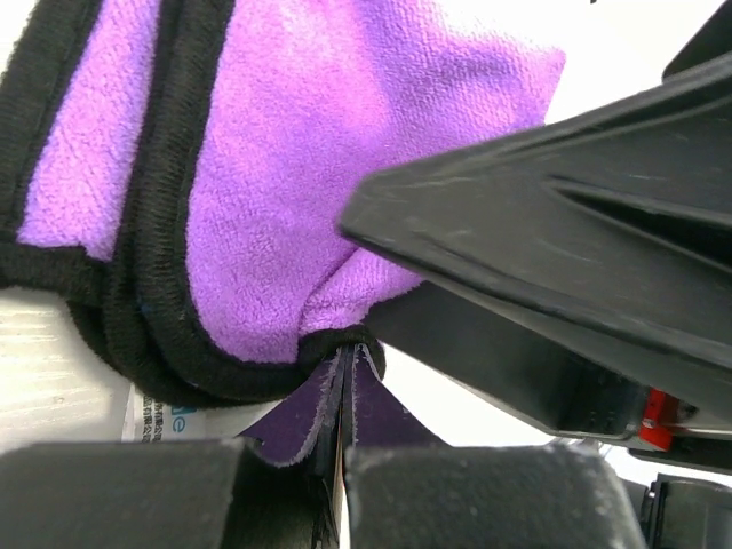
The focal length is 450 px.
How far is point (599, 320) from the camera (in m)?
0.07
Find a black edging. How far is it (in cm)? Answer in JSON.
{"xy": [164, 183], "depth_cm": 9.3}
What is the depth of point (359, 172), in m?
0.13
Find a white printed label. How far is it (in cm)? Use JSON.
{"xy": [151, 420], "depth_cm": 11.0}
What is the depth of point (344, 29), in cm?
11.4
